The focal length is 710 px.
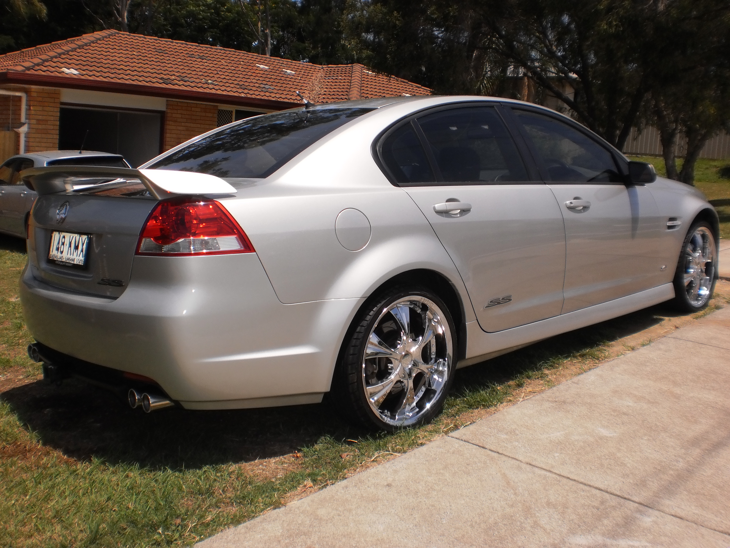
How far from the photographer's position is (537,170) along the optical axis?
4.06 metres

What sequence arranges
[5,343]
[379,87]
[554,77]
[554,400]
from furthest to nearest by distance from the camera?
[379,87], [554,77], [5,343], [554,400]

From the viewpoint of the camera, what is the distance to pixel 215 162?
3.51 metres

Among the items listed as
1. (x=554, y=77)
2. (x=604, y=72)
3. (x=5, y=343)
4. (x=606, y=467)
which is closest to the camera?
(x=606, y=467)

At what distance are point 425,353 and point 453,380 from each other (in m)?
0.87

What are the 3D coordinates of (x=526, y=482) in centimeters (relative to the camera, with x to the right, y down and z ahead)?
(65, 84, 288)

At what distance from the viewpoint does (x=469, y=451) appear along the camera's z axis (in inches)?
124

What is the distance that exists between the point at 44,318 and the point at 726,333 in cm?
452

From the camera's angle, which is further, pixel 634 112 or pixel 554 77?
pixel 554 77

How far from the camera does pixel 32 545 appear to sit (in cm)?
240

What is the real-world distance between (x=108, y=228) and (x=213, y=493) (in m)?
1.14

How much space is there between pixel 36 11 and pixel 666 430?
25.9 meters

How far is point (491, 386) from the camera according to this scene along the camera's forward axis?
13.2 feet

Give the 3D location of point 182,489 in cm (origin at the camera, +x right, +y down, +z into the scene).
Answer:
(-71, 84, 278)

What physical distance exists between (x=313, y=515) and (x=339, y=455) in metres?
0.54

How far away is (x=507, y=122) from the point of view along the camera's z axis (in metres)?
4.05

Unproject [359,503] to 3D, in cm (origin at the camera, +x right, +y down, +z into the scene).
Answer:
(-2, 87, 269)

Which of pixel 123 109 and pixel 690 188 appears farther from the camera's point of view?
pixel 123 109

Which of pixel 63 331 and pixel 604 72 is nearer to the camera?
pixel 63 331

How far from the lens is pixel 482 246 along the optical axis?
11.6 ft

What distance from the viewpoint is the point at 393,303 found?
3166 mm

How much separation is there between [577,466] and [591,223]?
170 cm

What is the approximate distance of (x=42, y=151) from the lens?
40.4 feet
